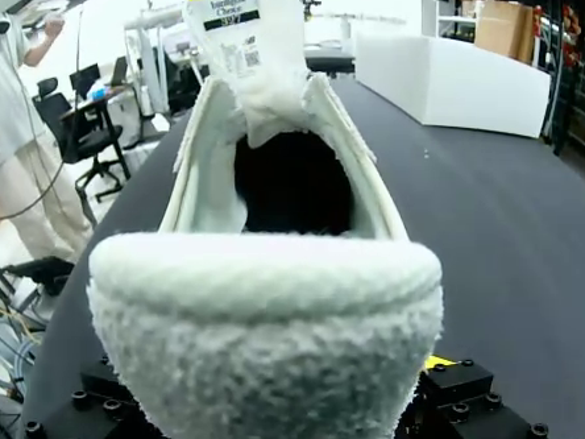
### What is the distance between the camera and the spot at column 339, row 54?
1.47 meters

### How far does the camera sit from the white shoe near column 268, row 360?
0.04 meters

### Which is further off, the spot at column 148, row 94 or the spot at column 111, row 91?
The spot at column 148, row 94

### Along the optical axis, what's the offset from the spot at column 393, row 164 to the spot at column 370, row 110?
0.16 meters

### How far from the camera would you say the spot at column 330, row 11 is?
3.11 meters

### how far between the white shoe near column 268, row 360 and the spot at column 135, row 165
2.07 meters

